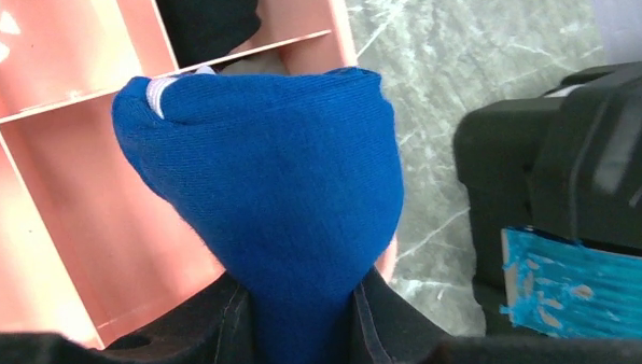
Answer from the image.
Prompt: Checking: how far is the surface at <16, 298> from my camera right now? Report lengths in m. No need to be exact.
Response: ~0.21 metres

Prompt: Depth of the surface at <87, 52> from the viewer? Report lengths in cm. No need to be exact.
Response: ~21 centimetres

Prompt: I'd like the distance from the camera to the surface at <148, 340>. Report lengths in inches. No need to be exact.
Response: ~3 inches

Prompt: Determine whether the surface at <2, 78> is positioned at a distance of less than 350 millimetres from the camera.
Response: yes

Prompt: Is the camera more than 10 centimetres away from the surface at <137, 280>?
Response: yes

